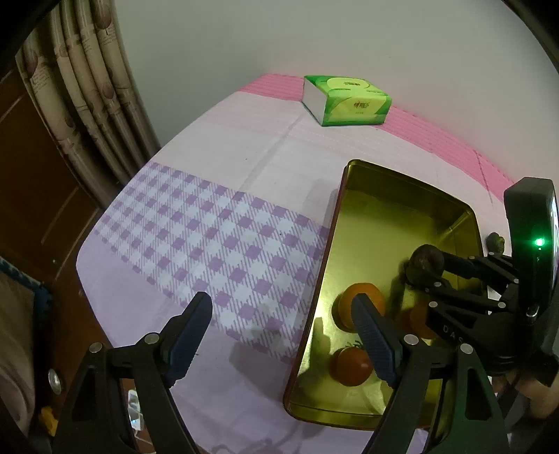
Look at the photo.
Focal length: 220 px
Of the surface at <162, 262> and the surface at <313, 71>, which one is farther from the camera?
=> The surface at <313, 71> is the farther one.
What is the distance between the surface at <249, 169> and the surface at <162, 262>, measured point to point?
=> They're about 15 centimetres apart.
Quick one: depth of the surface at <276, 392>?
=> About 14 centimetres from the camera.
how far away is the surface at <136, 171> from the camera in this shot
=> Close to 86 centimetres.
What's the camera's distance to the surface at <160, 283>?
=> Approximately 19 centimetres.
